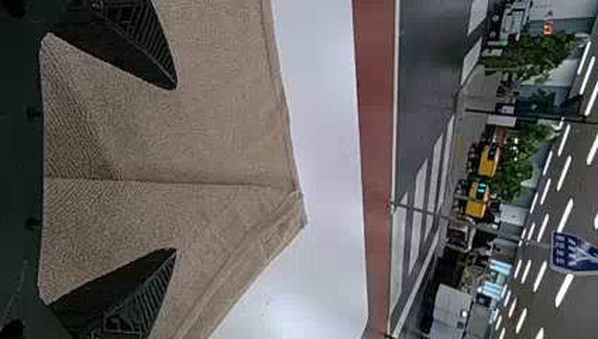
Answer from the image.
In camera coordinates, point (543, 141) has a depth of 9.9m.
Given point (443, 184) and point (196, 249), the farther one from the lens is point (443, 184).
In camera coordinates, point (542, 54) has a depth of 7.2m.
